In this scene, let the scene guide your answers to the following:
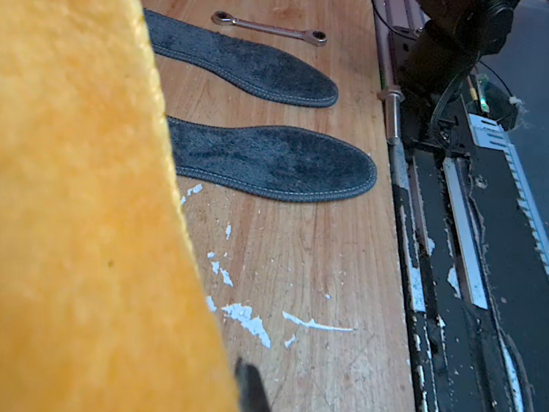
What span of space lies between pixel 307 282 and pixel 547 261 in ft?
0.696

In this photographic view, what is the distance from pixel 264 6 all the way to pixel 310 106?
176 mm

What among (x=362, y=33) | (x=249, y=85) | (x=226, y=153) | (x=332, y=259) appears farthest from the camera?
(x=362, y=33)

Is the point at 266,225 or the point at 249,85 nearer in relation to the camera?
the point at 266,225

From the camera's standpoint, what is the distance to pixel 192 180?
381 mm

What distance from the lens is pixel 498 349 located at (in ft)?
1.214

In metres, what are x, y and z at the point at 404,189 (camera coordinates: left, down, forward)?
(-0.115, -0.018, 0.440)

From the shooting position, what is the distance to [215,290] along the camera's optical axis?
0.332 metres

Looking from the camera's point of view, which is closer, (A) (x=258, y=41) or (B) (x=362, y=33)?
(A) (x=258, y=41)

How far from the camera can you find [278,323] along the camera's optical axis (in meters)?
0.333

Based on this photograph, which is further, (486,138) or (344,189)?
(486,138)

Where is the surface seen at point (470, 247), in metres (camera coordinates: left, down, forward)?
(-0.159, 0.028, 0.418)

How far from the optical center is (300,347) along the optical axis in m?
0.328

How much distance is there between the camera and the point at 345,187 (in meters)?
0.410

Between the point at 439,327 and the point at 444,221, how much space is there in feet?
0.317

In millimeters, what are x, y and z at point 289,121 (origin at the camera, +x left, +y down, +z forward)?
(-13, -81, 451)

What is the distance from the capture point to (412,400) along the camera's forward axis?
32.9 centimetres

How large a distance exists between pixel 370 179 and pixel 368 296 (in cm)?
10.6

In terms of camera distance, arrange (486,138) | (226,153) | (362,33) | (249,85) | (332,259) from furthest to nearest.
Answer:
1. (362,33)
2. (486,138)
3. (249,85)
4. (226,153)
5. (332,259)

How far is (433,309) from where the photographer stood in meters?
0.376

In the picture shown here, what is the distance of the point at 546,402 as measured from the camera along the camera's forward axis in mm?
354

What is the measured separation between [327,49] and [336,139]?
146 mm

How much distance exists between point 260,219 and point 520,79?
0.399m
